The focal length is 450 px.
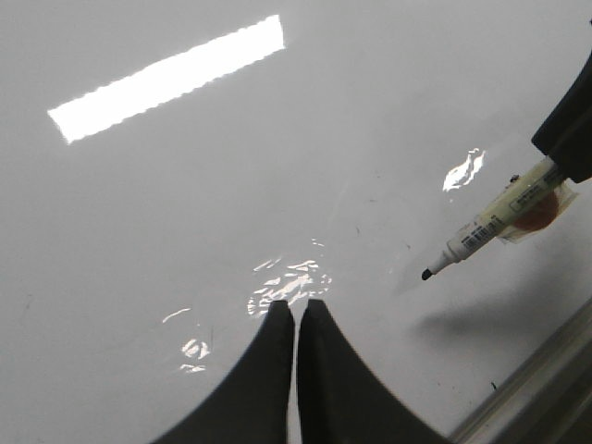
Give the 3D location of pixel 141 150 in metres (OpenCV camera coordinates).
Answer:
(-0.102, -0.035, 0.300)

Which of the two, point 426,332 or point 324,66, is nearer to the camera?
point 426,332

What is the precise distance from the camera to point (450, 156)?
13.72 inches

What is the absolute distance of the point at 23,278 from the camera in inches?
10.21

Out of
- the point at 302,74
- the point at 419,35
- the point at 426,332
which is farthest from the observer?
the point at 419,35

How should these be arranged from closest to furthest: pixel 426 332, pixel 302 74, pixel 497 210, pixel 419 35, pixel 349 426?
1. pixel 349 426
2. pixel 497 210
3. pixel 426 332
4. pixel 302 74
5. pixel 419 35

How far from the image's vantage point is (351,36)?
369mm

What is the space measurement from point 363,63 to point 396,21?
5.5cm

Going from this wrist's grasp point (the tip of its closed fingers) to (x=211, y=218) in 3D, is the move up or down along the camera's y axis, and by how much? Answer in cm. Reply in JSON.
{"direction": "up", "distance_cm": 2.3}

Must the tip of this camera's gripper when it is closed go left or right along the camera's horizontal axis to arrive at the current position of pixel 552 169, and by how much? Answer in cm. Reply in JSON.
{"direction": "right", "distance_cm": 12.6}

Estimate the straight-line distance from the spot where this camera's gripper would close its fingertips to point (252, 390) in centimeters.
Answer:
4.4

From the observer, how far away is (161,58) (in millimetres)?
327

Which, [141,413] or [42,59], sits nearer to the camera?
[141,413]

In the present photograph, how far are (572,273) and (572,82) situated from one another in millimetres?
174

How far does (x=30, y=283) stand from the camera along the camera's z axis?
25.9cm

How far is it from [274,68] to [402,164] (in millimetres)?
120

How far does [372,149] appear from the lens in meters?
0.337

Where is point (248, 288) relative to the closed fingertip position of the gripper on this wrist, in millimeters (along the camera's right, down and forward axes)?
(-29, 19, 166)

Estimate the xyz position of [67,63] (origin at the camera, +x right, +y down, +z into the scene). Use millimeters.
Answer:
(-155, -95, 311)

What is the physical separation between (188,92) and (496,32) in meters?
0.273

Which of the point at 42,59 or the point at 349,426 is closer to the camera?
the point at 349,426

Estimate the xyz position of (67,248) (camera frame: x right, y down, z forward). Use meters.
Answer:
(-0.134, 0.026, 0.270)

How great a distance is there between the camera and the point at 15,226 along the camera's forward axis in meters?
0.268

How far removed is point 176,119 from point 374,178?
0.145m

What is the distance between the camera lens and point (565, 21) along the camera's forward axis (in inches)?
16.83

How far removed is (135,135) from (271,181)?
9.5 cm

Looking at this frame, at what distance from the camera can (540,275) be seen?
1.078 ft
